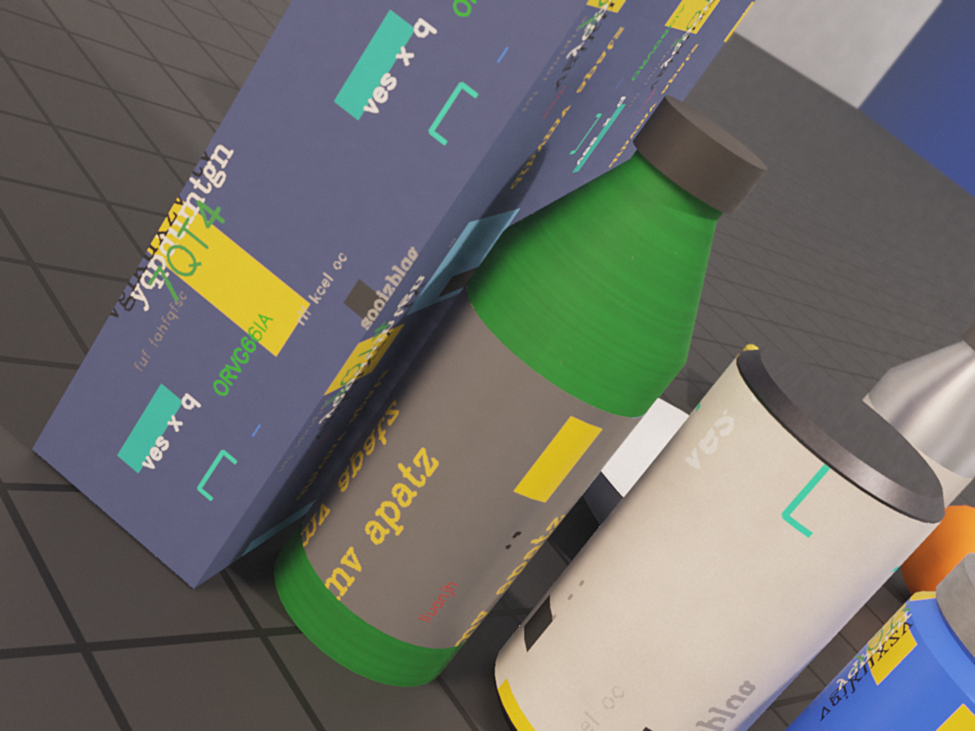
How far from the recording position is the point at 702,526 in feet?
1.056

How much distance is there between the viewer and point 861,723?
333mm

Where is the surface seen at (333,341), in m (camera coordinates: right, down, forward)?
(-0.036, -0.006, 0.300)

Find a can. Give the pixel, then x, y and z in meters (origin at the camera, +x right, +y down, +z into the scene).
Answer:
[724, 560], at (0.058, 0.048, 0.319)

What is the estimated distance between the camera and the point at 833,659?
53.0cm

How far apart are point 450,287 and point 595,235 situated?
5.4 cm

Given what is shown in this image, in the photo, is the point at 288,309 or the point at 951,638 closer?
the point at 288,309

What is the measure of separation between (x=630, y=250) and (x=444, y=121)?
5.3cm

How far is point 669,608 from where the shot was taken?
327 mm

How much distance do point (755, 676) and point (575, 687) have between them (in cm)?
4.7

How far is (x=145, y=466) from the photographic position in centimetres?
32.4

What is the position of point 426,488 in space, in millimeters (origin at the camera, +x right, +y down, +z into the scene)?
(-15, 30, 319)

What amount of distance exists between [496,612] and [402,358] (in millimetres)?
99

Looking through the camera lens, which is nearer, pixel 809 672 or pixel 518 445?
pixel 518 445

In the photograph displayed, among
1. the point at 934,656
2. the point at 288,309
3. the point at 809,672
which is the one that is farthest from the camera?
the point at 809,672

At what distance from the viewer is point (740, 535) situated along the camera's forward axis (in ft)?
1.040

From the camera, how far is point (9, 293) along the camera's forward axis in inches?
15.33

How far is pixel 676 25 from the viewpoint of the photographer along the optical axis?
36.0cm
